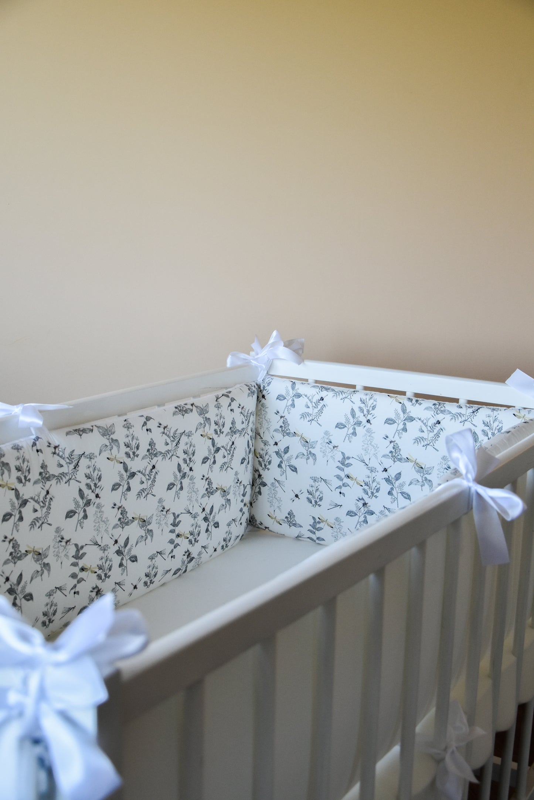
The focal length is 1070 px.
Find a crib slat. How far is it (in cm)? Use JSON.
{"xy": [446, 633], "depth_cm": 125.9}
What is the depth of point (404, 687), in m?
1.184
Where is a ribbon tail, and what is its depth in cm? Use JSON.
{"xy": [489, 531], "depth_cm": 124.2}
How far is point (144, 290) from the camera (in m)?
2.350
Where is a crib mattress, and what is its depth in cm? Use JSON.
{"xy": [221, 580], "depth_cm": 181.6}
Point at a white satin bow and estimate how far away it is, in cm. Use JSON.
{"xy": [483, 495], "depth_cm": 121.8}
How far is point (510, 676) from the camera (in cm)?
144.0
